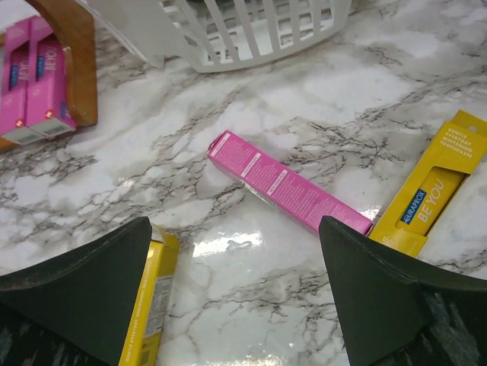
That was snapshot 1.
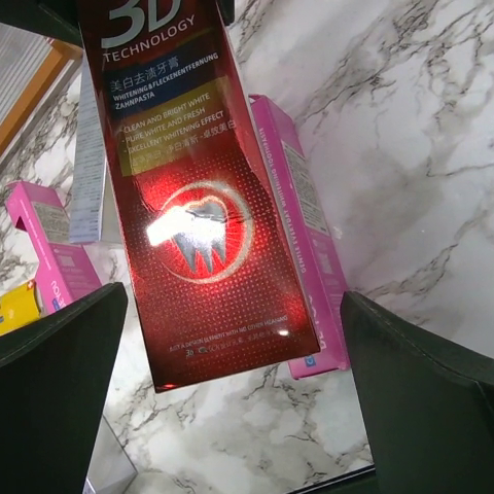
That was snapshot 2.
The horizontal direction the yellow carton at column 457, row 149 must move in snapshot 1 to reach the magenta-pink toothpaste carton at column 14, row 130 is left.
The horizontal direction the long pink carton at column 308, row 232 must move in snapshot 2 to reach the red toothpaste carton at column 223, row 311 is left.
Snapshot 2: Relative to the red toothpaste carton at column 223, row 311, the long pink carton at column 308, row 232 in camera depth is farther.
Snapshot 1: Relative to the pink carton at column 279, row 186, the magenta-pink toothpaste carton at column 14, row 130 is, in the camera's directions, 29 centimeters to the left, 6 centimeters up and 7 centimeters forward.
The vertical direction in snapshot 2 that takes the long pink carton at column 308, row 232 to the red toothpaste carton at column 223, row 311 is down.
